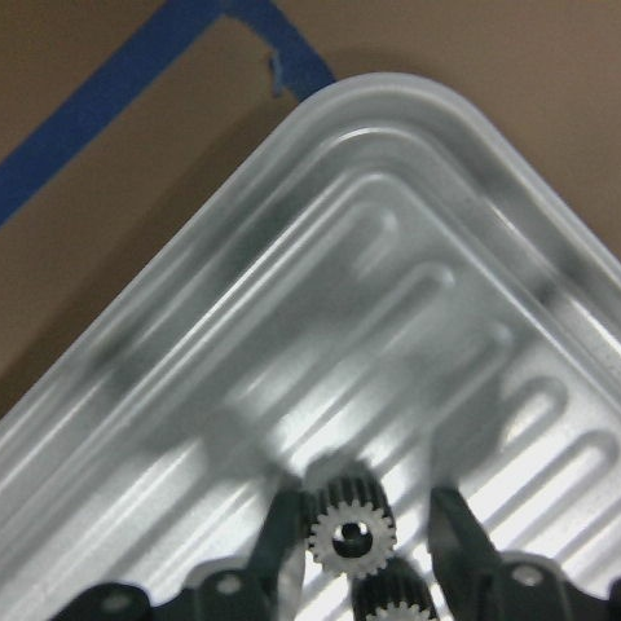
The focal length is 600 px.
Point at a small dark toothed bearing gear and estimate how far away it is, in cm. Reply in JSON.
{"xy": [351, 540], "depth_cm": 14.8}
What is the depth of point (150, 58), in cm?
13.3
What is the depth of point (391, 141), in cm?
13.6
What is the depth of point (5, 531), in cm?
14.9
